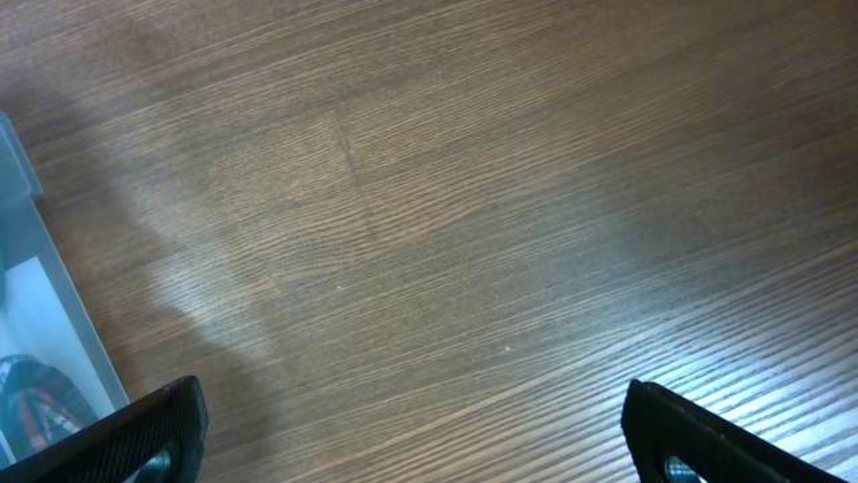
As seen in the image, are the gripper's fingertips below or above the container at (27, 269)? below
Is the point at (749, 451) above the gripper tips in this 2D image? no
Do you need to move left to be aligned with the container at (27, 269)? yes
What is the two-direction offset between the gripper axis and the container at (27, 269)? left by 26.2 centimeters, down by 6.4 centimeters
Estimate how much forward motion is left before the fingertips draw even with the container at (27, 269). 17.6 centimeters
